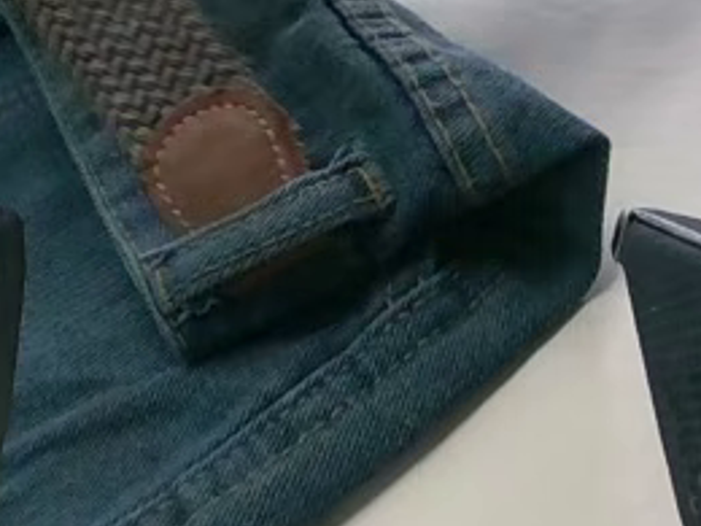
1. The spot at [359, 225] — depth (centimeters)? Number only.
21.5
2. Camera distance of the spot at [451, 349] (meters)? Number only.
0.206
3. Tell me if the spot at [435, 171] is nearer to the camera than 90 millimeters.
no
